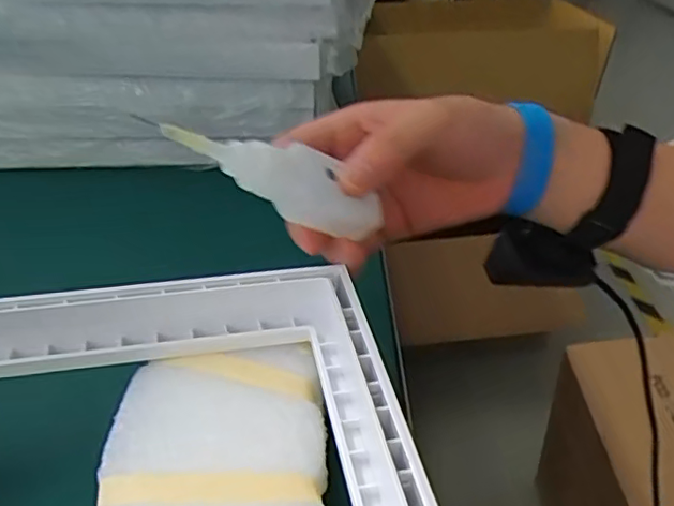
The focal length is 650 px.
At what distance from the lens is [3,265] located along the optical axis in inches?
20.17

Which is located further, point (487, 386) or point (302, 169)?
point (487, 386)

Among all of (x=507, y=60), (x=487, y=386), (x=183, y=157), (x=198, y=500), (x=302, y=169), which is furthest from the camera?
(x=487, y=386)

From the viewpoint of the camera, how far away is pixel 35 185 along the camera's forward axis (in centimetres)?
51.6

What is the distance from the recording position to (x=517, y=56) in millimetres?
1164

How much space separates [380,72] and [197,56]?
63.9 cm

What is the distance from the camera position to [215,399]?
0.26 meters

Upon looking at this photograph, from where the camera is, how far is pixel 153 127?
0.50 meters

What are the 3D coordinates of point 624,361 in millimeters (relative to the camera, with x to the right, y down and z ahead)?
(416, 157, 944)

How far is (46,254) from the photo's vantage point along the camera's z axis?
1.711ft

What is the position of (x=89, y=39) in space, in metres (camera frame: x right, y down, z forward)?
(-0.173, -0.150, 0.456)

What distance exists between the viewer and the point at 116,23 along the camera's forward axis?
17.68 inches

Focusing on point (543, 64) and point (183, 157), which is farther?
point (543, 64)

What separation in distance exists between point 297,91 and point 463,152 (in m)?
0.20

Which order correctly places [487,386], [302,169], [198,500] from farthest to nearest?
1. [487,386]
2. [302,169]
3. [198,500]

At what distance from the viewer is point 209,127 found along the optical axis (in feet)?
1.63

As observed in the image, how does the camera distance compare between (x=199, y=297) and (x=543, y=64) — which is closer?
(x=199, y=297)

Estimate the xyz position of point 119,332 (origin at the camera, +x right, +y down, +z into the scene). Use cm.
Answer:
(-9.4, 3.5, 28.3)

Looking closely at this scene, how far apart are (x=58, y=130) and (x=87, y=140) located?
0.02 meters

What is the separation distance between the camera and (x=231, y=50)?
462 millimetres

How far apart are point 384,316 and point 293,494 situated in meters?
0.15

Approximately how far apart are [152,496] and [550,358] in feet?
4.27

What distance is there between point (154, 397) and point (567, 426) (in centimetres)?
84.9
